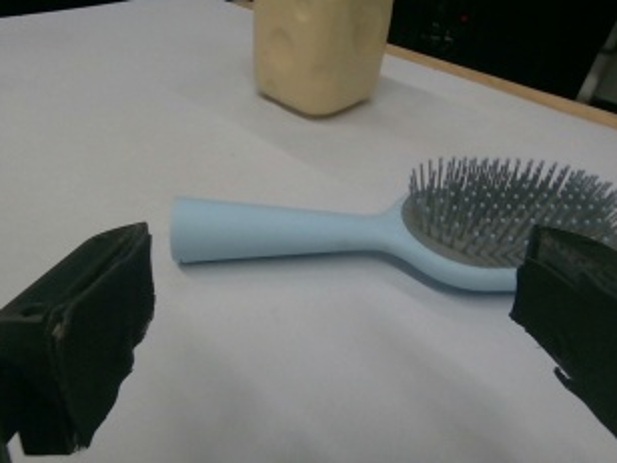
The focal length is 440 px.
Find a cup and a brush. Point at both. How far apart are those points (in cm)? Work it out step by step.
Cup: pixel (323, 43), depth ≈ 29.4 cm
Brush: pixel (407, 227), depth ≈ 20.6 cm
Offset in the image plane ≈ 12.8 cm
Depth offset = 29.4 − 20.6 = 8.8 cm
Distance = √(offset in the image plane² + depth offset²) = √(12.8² + 8.8²) = 15.5 cm
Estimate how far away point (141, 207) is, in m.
0.237
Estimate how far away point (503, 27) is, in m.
1.734
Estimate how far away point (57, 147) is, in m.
0.280
